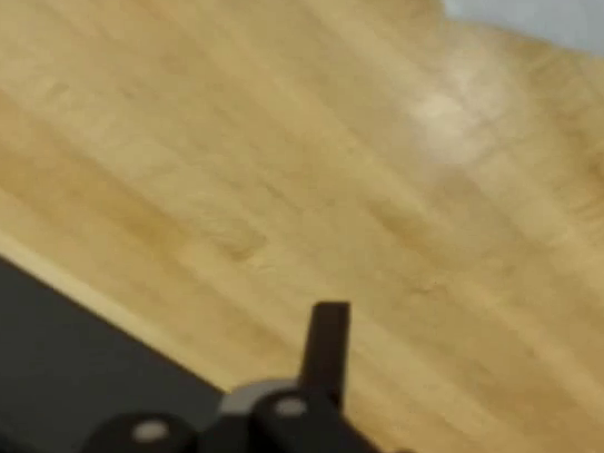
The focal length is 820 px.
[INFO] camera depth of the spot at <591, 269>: 42.3 cm
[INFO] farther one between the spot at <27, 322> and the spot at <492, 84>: The spot at <27, 322>
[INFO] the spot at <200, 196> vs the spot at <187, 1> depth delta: 7.9 cm
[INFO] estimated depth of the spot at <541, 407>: 52.8 cm
